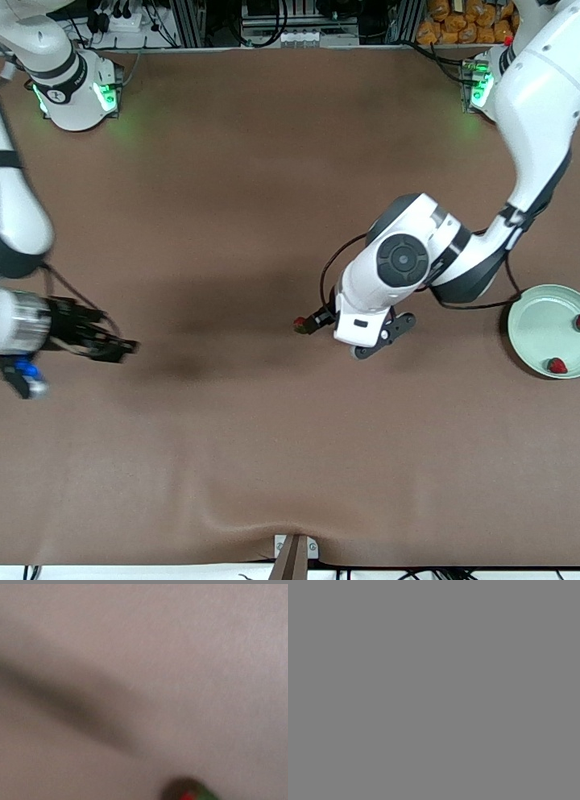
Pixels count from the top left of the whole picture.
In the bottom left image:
<question>How far from the camera would you say the surface at column 34, row 609 is in centimeters? Number only.</question>
<answer>19.8</answer>
<question>How far from the camera would you say the surface at column 215, row 685 is in centimeters? Number only.</question>
<answer>21.8</answer>
<question>How far from the camera would you say the surface at column 52, row 694 is in centimeters? Number only.</question>
<answer>21.1</answer>
<question>How far from the camera would you say the surface at column 270, row 656 is in centimeters? Number only.</question>
<answer>21.6</answer>
<question>How far from the camera would you say the surface at column 92, row 777 is in centimeters? Number only.</question>
<answer>22.8</answer>
<question>How far from the camera would you say the surface at column 200, row 624 is in centimeters? Number only.</question>
<answer>20.8</answer>
<question>How far away does the surface at column 13, row 768 sit from the point where this was shot in centimeters? Number only.</question>
<answer>22.1</answer>
